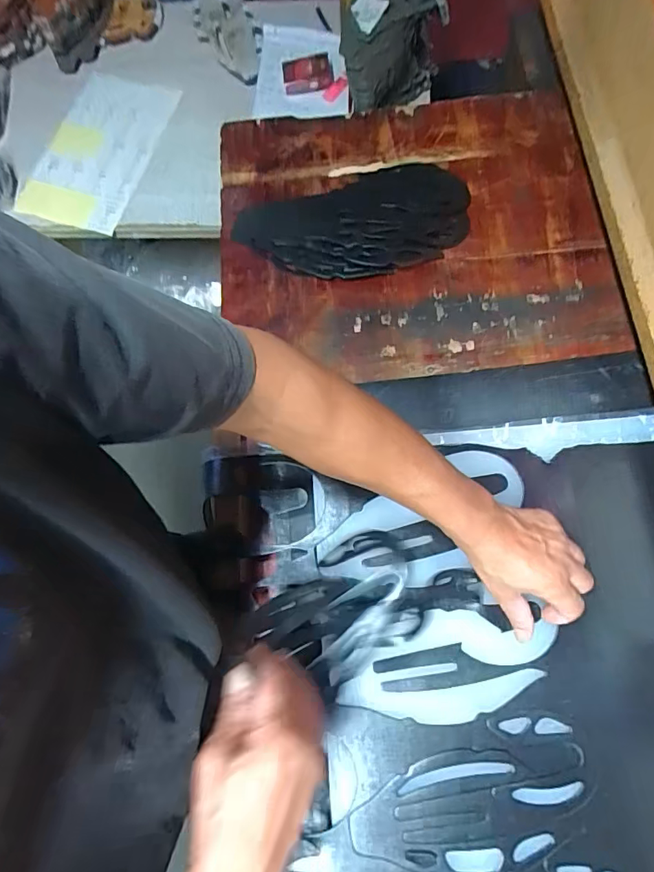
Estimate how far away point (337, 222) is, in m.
0.620
